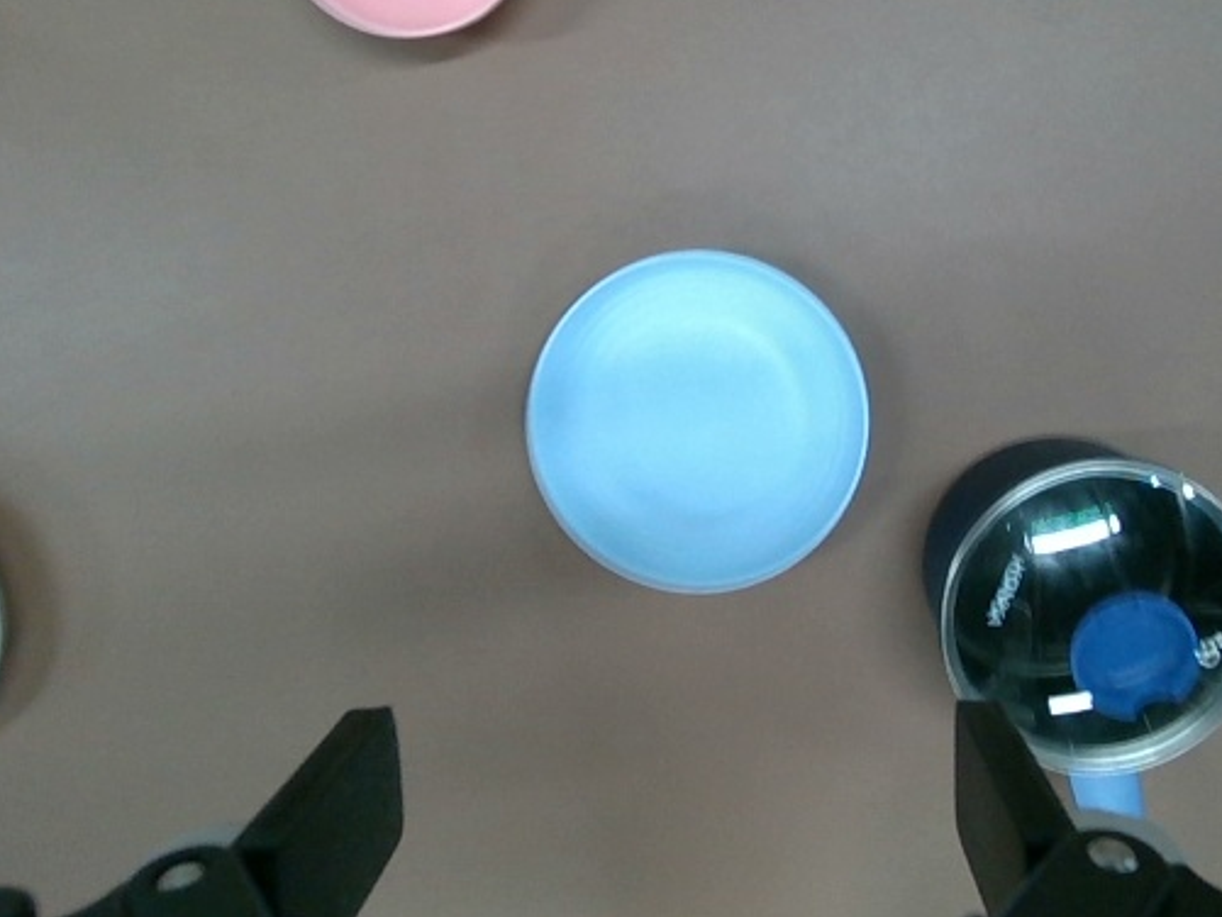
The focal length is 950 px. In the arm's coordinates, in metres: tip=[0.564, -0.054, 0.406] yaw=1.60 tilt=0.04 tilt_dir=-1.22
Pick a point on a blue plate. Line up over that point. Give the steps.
Blue plate: at (698, 403)
Going straight down, the gripper lands at: (743, 388)
Gap right in the picture ≈ -0.027 m
Gap up in the picture ≈ -0.008 m
Picture right, in the arm's axes = (cos(yaw), sin(yaw)) = (cos(1.60), sin(1.60)) = (-0.029, 1.000)
Picture up, in the arm's axes = (-sin(yaw), cos(yaw)) = (-1.000, -0.029)
Move = gap right × picture right + gap up × picture up = -0.027 × (-0.029, 1.000) + (-0.008) × (-1.000, -0.029) = (0.009, -0.027) m
Target = tip + move = (0.564, -0.054) + (0.009, -0.027) = (0.573, -0.081) m
Length of the move = √(0.009² + (-0.027)²) = 0.028 m
Lined up to begin with (within 0.02 m)? 0.028 ≥ 0.02, so no
